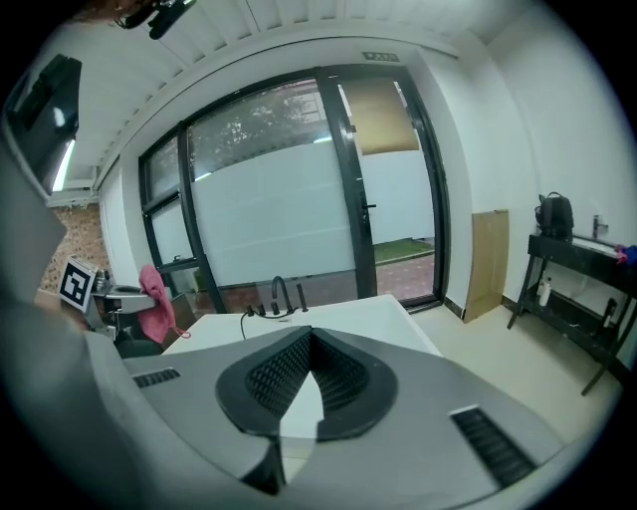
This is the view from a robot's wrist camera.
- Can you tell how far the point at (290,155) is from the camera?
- 112.9 cm.
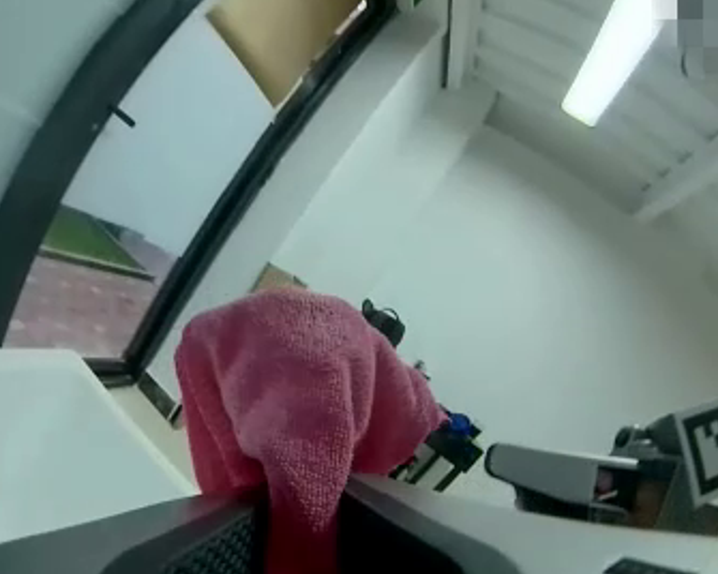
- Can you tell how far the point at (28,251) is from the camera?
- 68.8 cm.
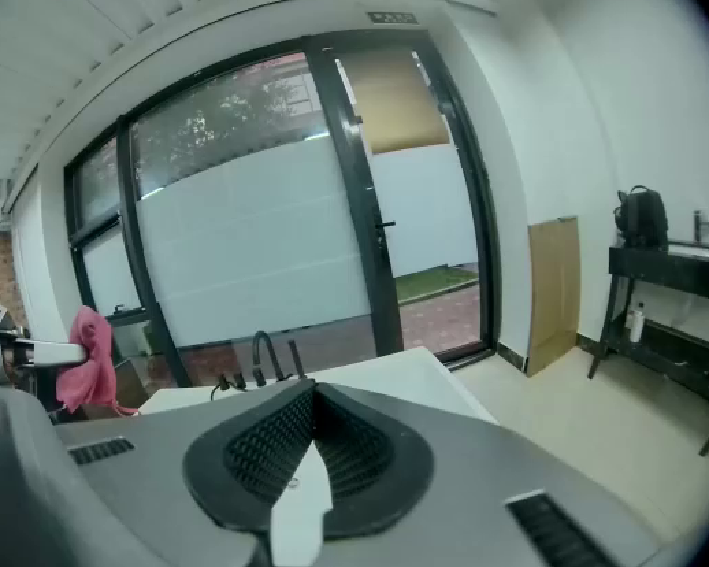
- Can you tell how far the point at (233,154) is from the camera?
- 101.0 cm.
